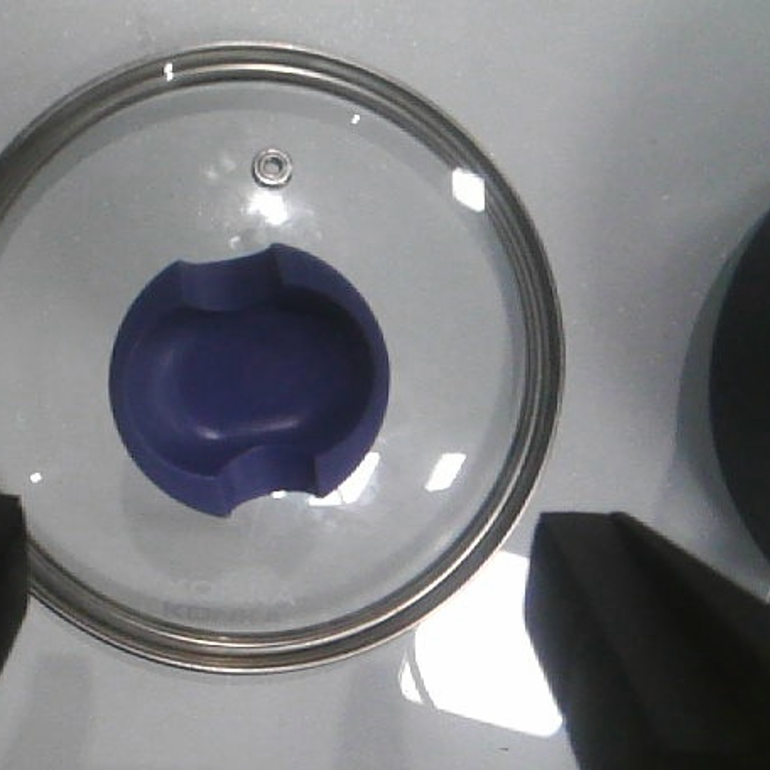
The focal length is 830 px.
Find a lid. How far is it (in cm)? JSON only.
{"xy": [370, 347], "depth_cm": 18.3}
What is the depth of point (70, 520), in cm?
23.7
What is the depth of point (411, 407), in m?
0.24
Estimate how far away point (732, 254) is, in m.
0.24
